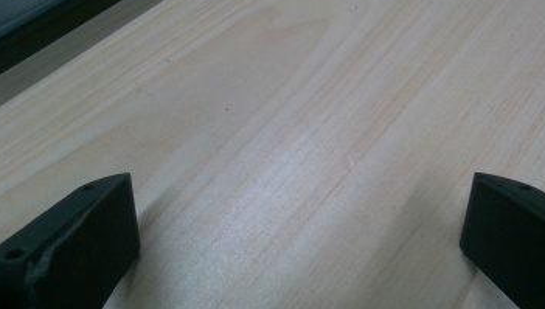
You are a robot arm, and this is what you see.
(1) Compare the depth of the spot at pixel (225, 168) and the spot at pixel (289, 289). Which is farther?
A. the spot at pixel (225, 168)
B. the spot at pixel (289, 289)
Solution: A
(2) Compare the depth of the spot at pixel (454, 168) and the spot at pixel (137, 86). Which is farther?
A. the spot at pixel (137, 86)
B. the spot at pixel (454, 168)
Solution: A
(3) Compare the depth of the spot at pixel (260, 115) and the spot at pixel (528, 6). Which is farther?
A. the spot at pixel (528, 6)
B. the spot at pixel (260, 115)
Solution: A
